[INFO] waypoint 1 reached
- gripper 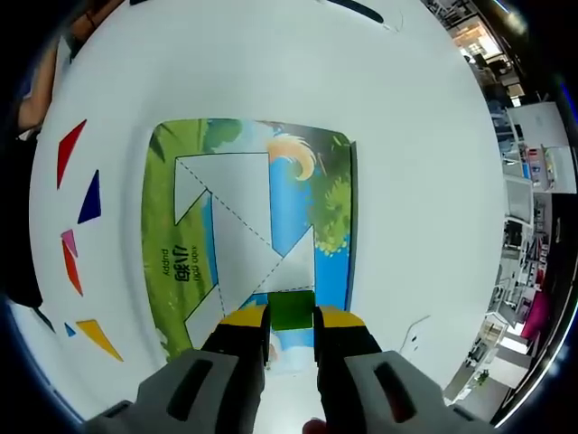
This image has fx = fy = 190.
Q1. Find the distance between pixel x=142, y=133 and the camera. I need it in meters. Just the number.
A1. 0.097

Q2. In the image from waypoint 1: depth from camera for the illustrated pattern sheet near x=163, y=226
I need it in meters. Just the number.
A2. 0.104

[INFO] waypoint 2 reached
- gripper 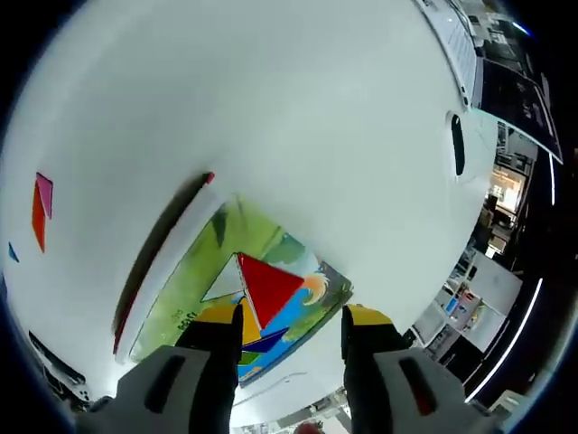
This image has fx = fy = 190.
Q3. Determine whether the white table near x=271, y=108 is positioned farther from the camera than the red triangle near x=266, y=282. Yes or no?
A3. no

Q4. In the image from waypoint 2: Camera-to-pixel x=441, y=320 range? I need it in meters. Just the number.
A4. 1.103

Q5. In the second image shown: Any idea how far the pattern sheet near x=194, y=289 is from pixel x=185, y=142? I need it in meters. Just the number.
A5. 0.090

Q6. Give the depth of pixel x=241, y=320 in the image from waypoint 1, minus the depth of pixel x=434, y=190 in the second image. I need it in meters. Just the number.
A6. -0.150

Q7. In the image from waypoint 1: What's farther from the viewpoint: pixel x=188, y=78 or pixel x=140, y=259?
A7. pixel x=188, y=78

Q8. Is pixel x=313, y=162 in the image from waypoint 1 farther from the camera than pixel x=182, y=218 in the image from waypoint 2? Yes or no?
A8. yes

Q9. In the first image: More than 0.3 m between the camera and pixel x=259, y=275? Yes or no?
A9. no

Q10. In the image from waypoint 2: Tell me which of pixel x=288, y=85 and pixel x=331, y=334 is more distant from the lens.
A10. pixel x=331, y=334

